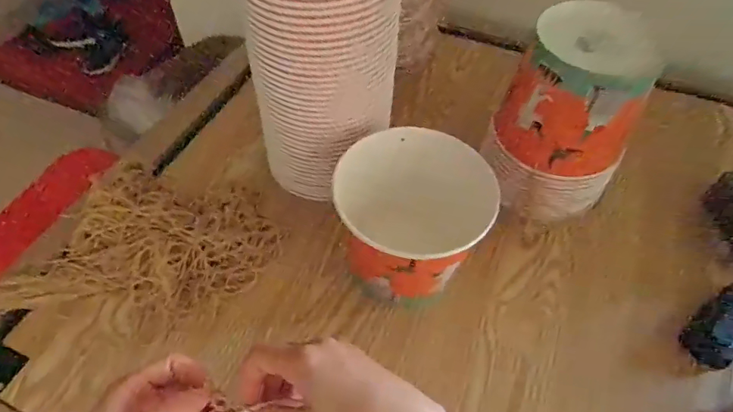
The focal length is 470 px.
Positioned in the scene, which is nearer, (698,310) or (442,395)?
(442,395)

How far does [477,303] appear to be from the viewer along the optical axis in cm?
53.4

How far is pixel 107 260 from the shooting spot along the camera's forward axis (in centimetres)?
51.7

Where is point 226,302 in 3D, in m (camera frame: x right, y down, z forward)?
(-0.156, 0.108, 0.517)

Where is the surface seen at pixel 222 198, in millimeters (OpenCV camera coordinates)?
(-181, -9, 581)

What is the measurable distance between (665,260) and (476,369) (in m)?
0.333

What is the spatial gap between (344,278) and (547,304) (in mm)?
233

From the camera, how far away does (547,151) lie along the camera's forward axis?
1.726 feet

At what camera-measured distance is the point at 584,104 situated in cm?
48.2

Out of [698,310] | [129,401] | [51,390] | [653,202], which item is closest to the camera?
[129,401]

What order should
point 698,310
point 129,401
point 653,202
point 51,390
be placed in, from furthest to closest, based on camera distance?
point 653,202 → point 698,310 → point 51,390 → point 129,401

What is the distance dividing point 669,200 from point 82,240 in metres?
0.795

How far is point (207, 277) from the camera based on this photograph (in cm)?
51.8

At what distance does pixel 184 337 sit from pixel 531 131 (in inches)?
17.43

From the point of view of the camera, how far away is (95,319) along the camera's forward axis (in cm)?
49.2

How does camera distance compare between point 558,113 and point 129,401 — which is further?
point 558,113

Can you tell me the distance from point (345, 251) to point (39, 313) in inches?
13.23

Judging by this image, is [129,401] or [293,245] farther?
[293,245]

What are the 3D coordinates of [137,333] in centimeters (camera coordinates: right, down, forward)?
(-24.0, 13.4, 48.4)

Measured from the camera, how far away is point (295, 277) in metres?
0.537

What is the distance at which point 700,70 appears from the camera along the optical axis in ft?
2.944

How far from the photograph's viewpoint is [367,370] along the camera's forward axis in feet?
0.979

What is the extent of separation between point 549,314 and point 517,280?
50 mm
